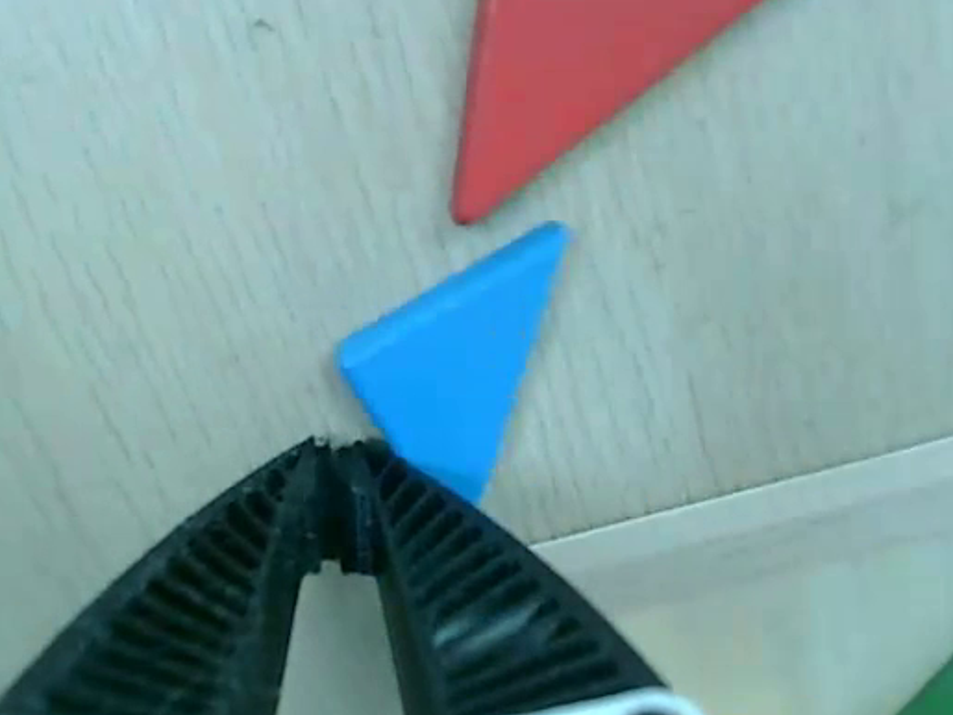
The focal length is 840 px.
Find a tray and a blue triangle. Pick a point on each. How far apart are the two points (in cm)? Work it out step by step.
Tray: at (852, 482), depth ~ 12.5 cm
Blue triangle: at (454, 360), depth ~ 11.4 cm
Gap in the image plane ~ 6.3 cm
Depth gap = 12.5 - 11.4 = 1.1 cm
Distance = sqrt(gap in the image plane**2 + depth gap**2) = sqrt(6.3**2 + 1.1**2) = 6.4 cm
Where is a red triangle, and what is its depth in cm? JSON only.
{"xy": [609, 36], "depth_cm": 10.2}
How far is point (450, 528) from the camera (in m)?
0.107
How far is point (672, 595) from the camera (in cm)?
13.4
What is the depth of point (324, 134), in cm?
10.9
